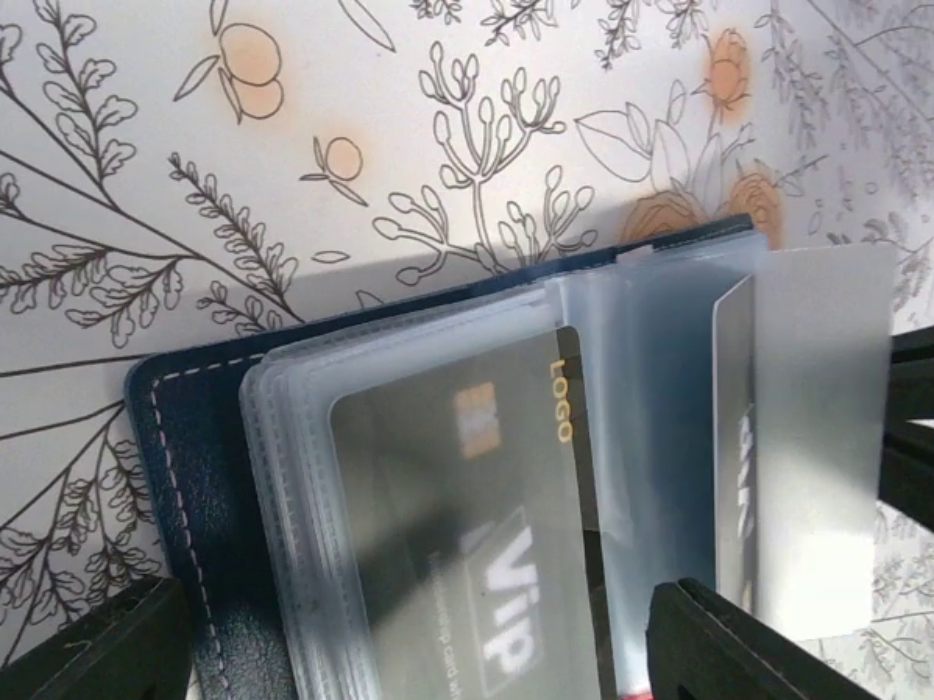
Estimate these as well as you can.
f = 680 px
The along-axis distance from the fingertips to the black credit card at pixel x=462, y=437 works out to 2cm.
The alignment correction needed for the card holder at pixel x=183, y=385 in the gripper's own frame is 3cm left and 3cm up.
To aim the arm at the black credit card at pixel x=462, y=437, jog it 1cm right and 2cm up.
